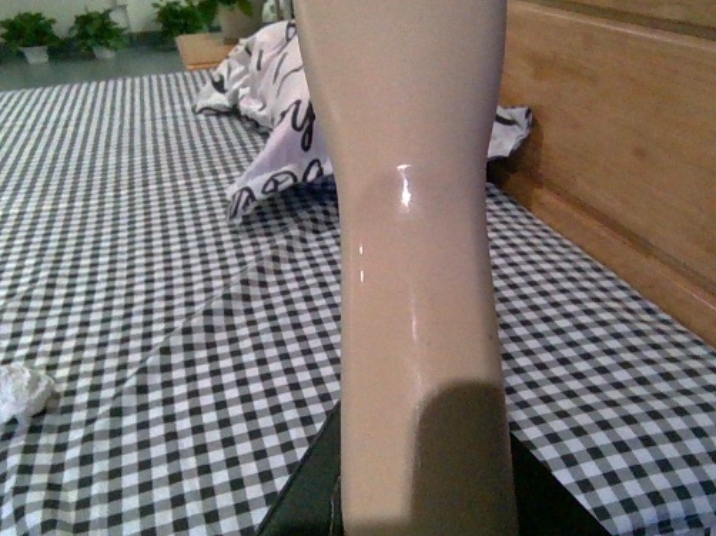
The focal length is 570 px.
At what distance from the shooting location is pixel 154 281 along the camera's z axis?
640mm

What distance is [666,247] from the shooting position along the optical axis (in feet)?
1.889

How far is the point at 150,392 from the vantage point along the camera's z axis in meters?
0.483

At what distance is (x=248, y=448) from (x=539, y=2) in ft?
2.051

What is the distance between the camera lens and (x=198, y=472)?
0.412m

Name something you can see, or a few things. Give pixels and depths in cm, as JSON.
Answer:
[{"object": "beige handle", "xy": [411, 230], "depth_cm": 8.3}]

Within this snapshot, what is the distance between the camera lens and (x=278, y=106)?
0.815 meters

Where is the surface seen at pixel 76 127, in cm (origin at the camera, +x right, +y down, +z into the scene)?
(-54.0, -26.9, 109.7)

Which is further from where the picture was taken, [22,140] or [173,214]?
[22,140]

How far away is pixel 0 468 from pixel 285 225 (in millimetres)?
423

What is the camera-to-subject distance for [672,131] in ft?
1.825

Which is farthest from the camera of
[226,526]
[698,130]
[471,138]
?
[698,130]

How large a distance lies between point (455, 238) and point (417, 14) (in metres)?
0.041

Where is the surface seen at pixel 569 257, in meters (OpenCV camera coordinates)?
(0.252, -0.012, 0.674)

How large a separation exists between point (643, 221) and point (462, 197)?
590 millimetres

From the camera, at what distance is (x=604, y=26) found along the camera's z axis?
24.39 inches

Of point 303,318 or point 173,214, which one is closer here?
point 303,318

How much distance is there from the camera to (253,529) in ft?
1.220
